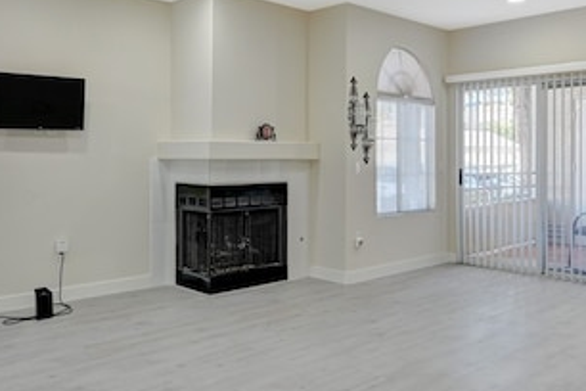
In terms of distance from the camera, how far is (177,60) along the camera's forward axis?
228 inches

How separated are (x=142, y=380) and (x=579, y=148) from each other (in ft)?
16.1

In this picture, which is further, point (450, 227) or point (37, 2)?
point (450, 227)

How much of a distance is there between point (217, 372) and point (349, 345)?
982mm

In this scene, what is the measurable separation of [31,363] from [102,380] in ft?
1.84

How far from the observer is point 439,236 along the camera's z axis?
7365 mm

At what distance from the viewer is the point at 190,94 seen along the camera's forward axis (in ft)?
18.7

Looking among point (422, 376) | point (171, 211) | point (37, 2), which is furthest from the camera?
point (171, 211)

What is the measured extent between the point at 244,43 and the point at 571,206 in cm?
364

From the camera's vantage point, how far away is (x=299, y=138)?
21.2 feet

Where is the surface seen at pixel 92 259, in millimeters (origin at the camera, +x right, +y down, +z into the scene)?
(-1787, 564, 5344)

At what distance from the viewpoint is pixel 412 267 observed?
274 inches

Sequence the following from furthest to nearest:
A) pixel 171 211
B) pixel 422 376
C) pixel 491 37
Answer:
pixel 491 37, pixel 171 211, pixel 422 376

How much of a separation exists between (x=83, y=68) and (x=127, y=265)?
6.03 feet

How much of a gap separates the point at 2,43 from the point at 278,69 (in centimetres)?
265

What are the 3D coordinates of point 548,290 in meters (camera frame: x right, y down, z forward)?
(2.34, 0.86, 6.01)

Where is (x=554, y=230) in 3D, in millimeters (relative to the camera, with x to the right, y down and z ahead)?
(2642, 340, 6600)

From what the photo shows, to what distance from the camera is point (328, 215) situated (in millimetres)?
6320

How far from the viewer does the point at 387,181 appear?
6690 mm

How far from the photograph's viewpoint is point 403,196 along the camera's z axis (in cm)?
688

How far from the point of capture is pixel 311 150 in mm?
6292

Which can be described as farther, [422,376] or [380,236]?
[380,236]

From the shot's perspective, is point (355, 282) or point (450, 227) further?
point (450, 227)
